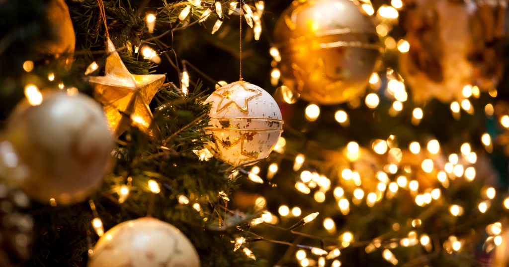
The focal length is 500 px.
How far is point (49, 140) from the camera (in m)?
0.32
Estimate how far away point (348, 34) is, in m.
0.61
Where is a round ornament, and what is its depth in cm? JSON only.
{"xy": [242, 123], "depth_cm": 49.1}
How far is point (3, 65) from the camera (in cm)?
34.3
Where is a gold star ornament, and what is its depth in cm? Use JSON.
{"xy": [127, 95], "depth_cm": 42.9}
